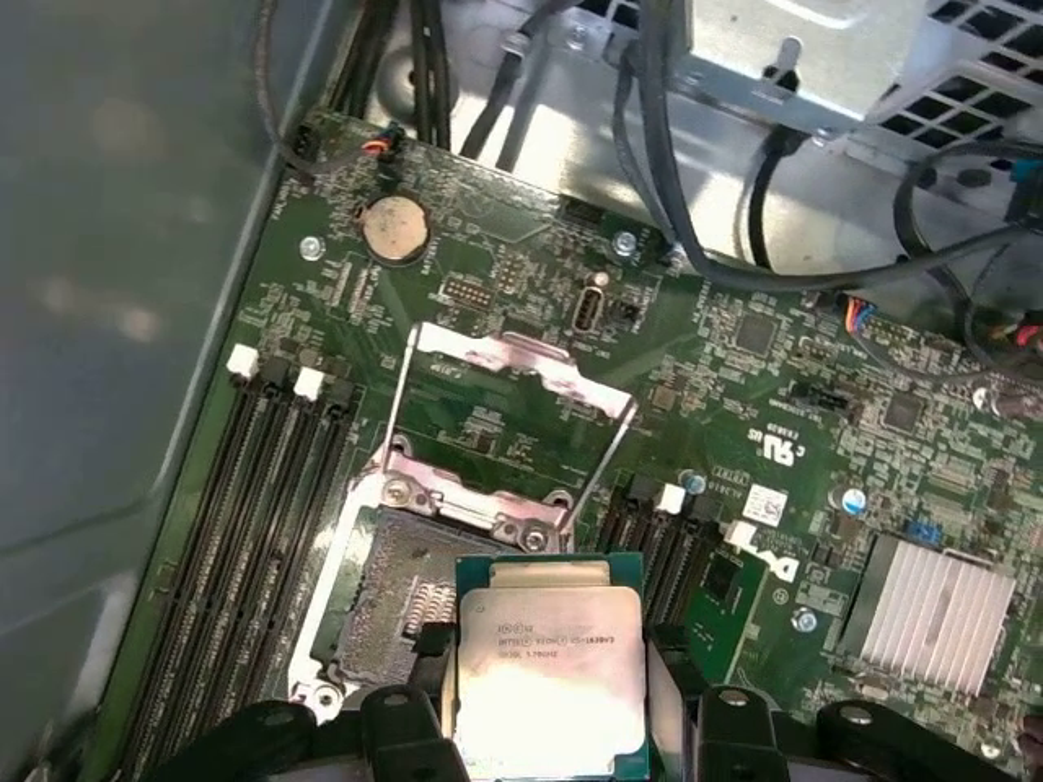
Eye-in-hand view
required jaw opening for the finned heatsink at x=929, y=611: 5cm.
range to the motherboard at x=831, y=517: 22cm.
